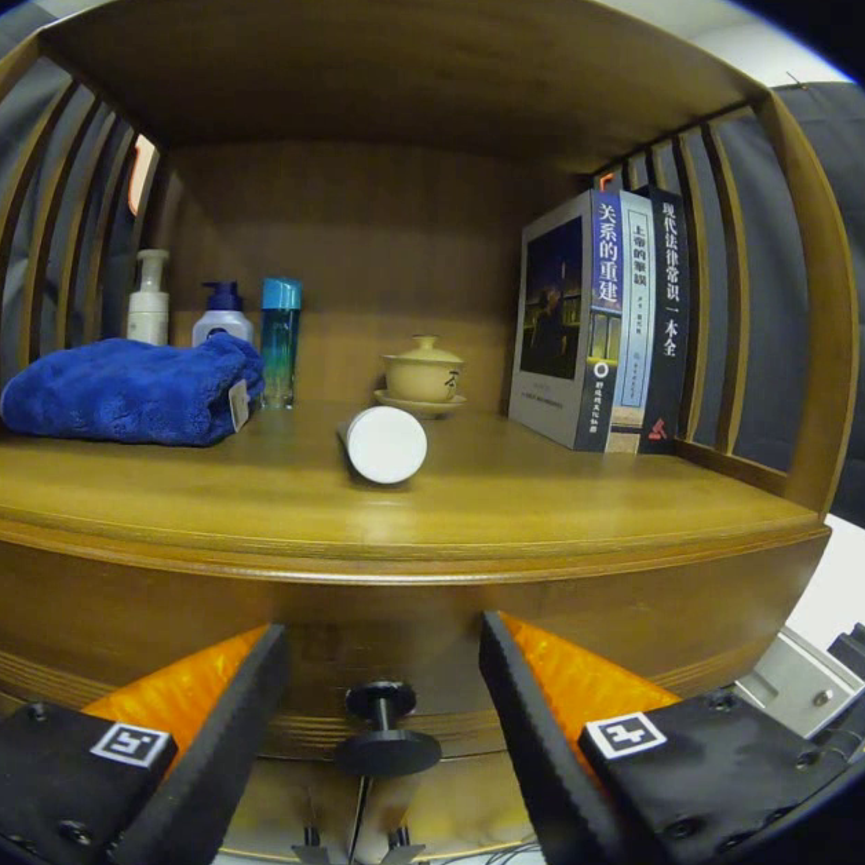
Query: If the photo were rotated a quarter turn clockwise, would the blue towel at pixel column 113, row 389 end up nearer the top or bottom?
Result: top
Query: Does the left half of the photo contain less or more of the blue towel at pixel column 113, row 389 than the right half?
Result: more
